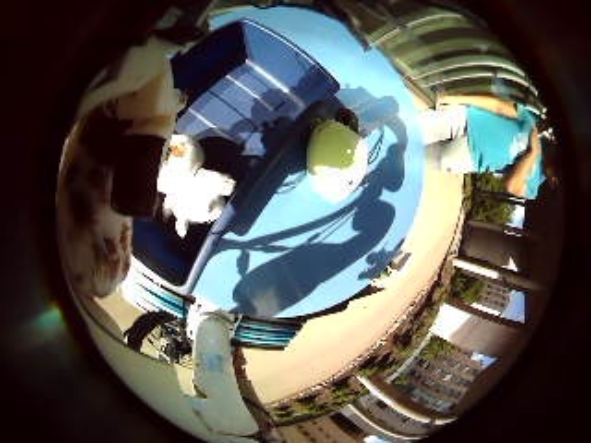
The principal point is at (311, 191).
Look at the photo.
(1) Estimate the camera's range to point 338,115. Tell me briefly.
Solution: 0.298 m from the camera.
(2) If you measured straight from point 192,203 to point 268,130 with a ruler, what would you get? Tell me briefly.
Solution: About 0.179 m apart.
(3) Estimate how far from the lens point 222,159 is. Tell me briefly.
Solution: It's roughly 0.205 m from the lens.
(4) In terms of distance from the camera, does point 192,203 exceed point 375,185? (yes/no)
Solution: no
